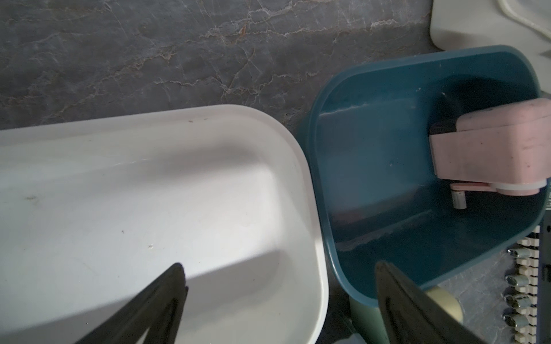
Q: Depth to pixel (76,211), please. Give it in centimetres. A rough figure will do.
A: Pixel (76,211) sits about 14cm away.
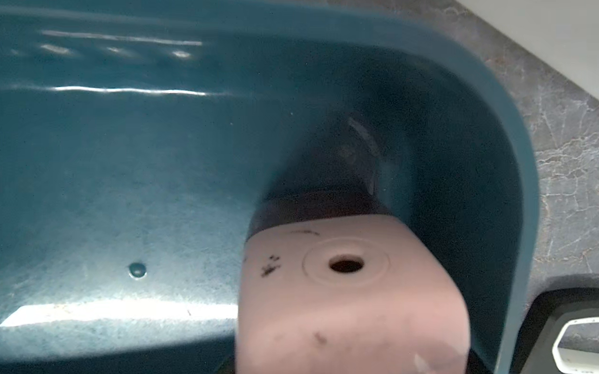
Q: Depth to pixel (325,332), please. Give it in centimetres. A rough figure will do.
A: Pixel (325,332) sits about 6cm away.
